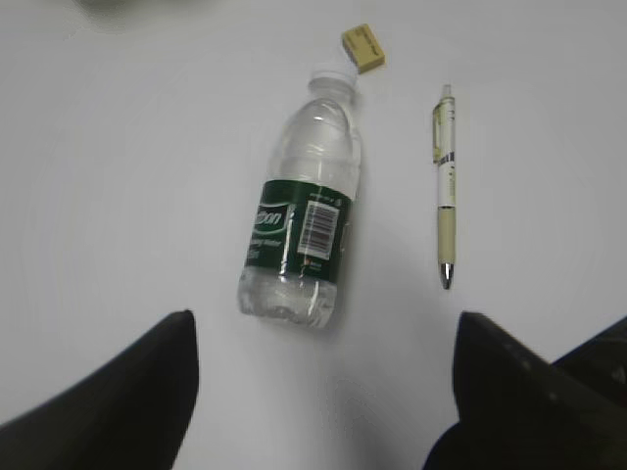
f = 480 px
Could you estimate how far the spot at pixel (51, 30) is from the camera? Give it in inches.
15.0 inches
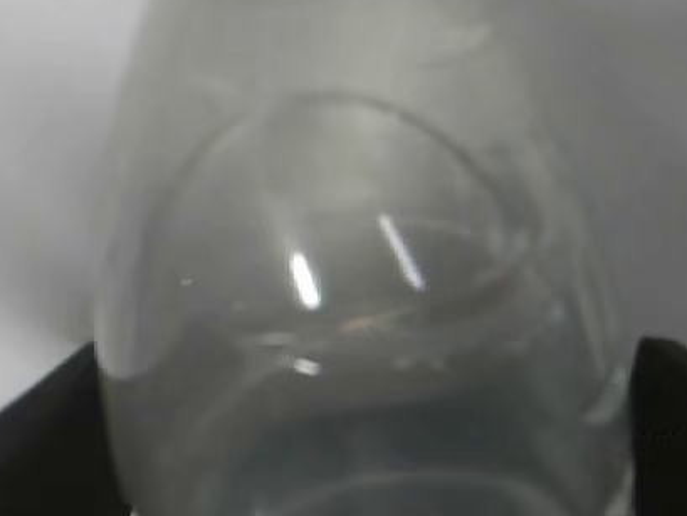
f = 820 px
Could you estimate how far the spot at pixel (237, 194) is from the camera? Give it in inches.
4.7 inches
